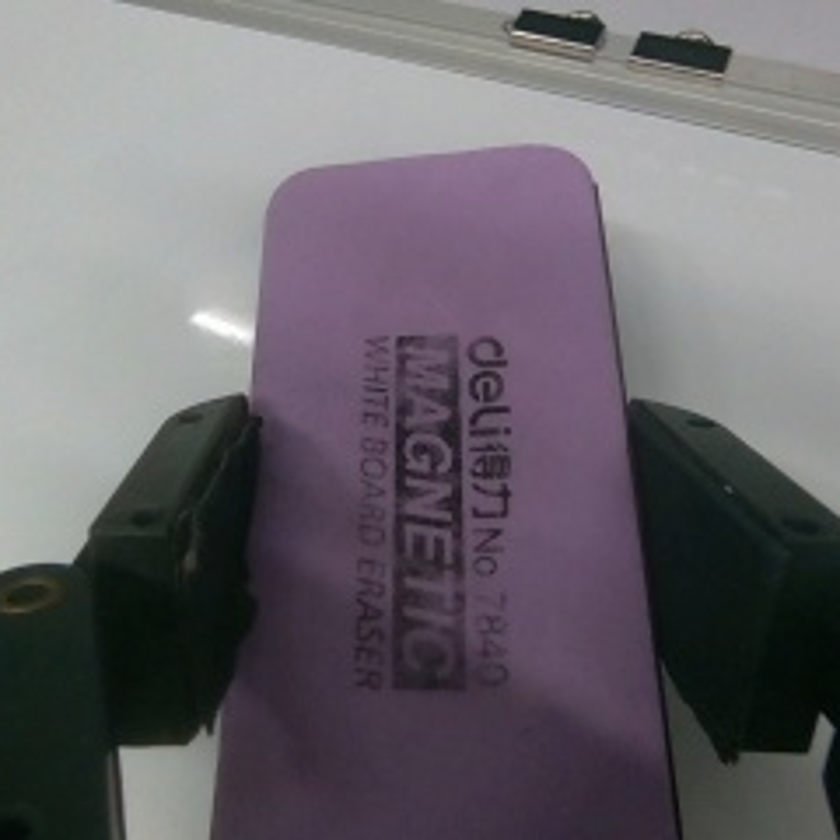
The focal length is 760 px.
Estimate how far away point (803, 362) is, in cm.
12.5
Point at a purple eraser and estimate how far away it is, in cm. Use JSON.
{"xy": [446, 712], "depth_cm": 7.8}
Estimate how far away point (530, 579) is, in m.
0.082
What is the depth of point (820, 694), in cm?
7.0
